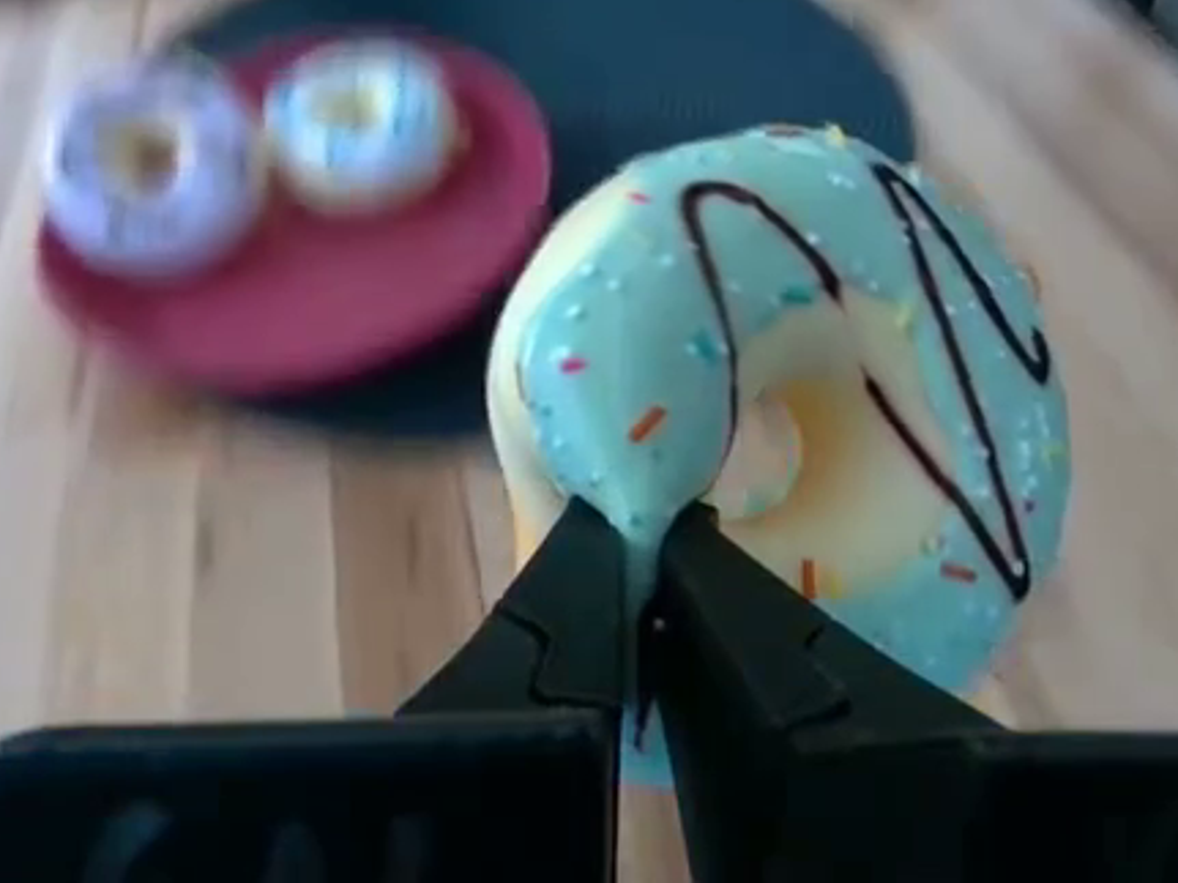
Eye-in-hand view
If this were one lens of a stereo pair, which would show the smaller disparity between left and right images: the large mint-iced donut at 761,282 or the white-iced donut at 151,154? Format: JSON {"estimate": "the white-iced donut"}
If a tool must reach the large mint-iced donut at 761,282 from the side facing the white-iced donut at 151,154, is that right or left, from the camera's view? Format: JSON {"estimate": "left"}
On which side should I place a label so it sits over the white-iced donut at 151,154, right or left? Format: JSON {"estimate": "left"}
